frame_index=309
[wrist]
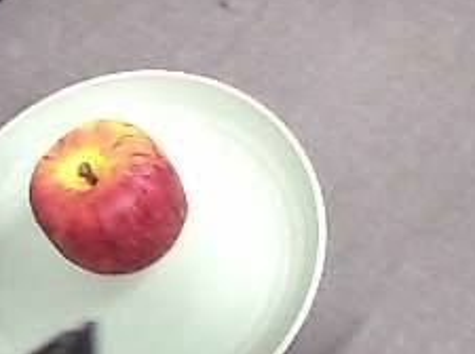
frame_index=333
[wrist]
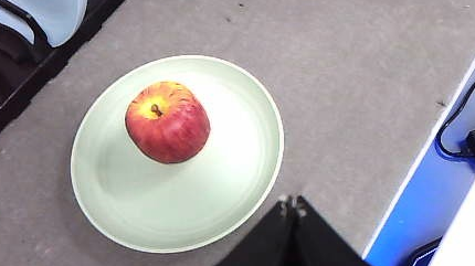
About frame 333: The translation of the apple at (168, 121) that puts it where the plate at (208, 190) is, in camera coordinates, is 0.03 metres to the right, 0.07 metres down and 0.03 metres forward.
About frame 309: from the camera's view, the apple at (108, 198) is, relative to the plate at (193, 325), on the left.
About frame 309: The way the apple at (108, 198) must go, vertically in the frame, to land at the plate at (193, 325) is down.
